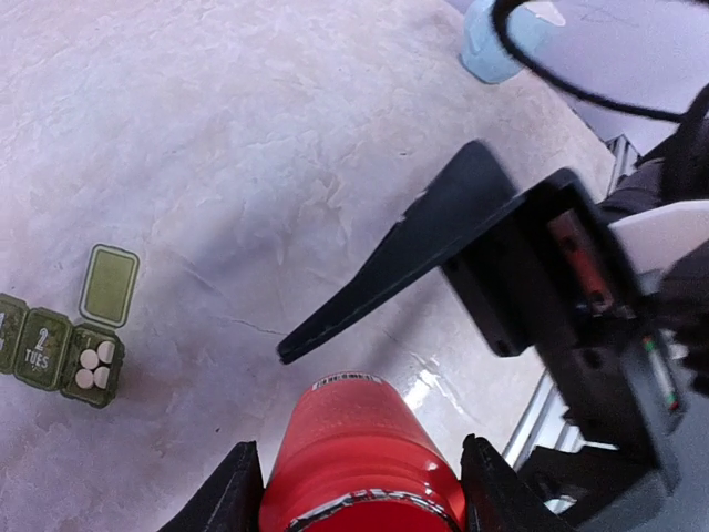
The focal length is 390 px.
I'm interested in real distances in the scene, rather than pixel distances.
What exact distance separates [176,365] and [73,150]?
0.558 ft

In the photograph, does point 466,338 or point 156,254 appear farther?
point 466,338

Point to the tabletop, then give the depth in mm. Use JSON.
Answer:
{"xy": [277, 133], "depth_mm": 277}

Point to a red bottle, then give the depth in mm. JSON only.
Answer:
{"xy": [360, 443], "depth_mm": 81}

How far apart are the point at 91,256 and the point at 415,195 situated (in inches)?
8.98

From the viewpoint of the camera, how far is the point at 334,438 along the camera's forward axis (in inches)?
3.32

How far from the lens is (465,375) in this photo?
256mm

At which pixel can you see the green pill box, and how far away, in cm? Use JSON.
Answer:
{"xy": [50, 350], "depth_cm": 15.5}

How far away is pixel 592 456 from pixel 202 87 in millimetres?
333

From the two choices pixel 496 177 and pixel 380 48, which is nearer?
pixel 496 177

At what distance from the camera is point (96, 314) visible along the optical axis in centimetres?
17.4

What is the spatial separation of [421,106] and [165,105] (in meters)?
0.223

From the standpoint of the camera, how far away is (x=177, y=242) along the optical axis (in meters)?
0.224

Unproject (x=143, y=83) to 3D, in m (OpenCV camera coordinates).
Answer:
(-0.167, -0.144, 0.255)

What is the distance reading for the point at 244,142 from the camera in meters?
0.265

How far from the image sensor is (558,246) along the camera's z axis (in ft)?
0.352

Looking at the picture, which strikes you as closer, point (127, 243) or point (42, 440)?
point (42, 440)

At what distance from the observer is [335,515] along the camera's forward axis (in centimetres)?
6.3

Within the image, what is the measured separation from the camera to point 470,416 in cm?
24.6

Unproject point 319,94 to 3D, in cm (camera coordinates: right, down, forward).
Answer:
(-3.0, -14.3, 30.4)
